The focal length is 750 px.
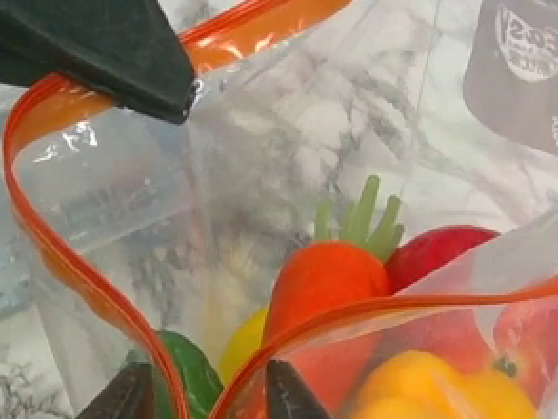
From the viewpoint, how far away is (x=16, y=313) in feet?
1.328

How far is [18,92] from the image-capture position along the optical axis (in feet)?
1.599

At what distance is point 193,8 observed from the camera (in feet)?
1.937

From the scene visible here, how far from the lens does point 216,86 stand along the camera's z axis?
0.630 feet

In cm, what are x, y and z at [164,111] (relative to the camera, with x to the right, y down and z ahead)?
(-2.7, -2.3, 17.6)

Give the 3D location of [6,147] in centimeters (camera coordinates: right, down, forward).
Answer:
(-6.0, -1.4, 16.5)

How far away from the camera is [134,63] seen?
0.172 meters

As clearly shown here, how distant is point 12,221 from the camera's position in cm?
43.5

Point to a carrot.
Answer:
[318, 288]

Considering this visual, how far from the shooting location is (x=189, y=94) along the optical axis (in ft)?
0.576

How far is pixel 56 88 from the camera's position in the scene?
0.172m
